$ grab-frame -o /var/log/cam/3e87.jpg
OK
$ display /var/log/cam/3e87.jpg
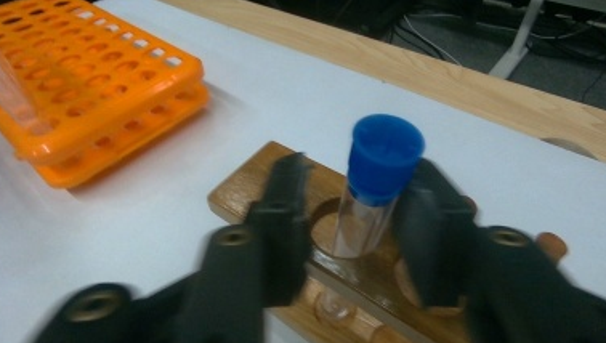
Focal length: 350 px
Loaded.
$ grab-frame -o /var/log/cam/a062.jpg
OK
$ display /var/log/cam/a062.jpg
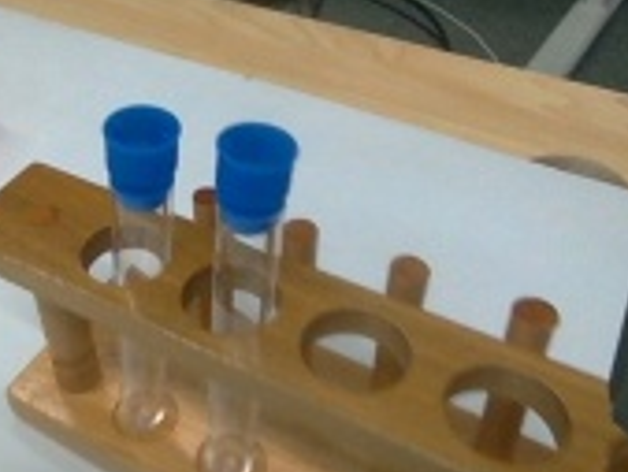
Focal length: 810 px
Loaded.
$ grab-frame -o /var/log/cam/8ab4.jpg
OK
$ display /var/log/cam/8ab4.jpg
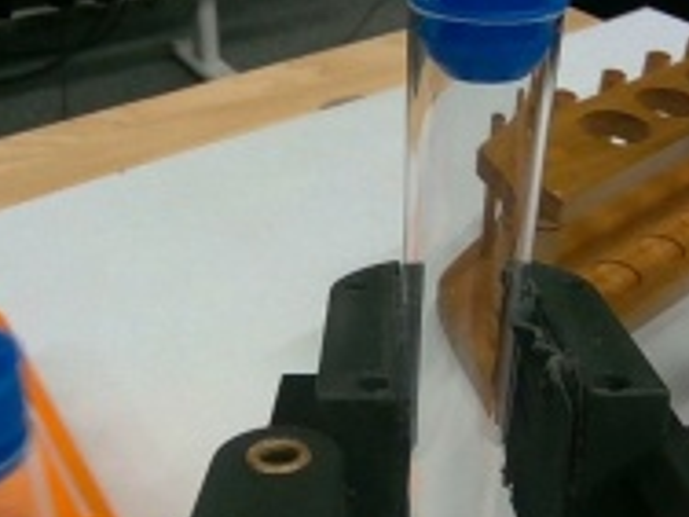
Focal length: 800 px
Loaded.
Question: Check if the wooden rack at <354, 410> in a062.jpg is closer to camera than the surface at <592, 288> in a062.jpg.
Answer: yep

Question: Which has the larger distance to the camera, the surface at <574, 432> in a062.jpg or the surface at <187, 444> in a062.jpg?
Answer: surface at <187, 444> in a062.jpg

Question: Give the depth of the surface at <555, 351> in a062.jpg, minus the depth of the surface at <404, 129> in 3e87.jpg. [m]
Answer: 0.222

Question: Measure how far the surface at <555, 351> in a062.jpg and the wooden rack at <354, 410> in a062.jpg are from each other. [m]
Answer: 0.141

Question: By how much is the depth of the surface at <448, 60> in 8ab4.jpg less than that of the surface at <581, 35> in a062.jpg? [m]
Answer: 1.520

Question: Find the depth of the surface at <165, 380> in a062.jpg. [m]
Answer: 0.232

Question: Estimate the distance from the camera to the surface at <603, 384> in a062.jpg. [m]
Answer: 0.173

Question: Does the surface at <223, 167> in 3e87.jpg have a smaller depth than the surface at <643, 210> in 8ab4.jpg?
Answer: yep

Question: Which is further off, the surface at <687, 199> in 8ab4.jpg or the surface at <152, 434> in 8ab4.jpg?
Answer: surface at <687, 199> in 8ab4.jpg

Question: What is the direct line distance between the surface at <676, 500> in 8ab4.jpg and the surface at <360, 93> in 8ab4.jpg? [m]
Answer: 0.443

